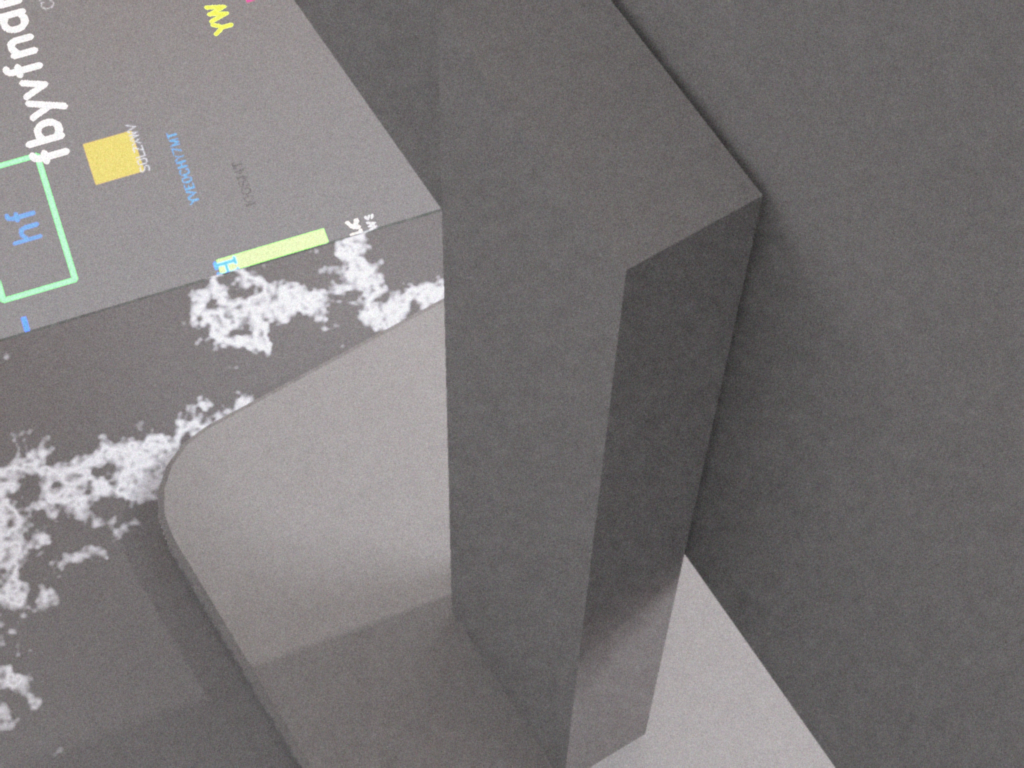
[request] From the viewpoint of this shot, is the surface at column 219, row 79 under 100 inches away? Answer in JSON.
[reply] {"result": true}
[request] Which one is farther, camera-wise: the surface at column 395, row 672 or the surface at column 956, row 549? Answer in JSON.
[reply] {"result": "surface at column 395, row 672"}
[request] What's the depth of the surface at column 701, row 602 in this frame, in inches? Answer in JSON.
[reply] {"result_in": 24.1}
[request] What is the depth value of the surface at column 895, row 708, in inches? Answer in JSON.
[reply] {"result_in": 16.5}
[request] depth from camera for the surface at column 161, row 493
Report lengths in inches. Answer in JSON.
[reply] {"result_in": 24.6}
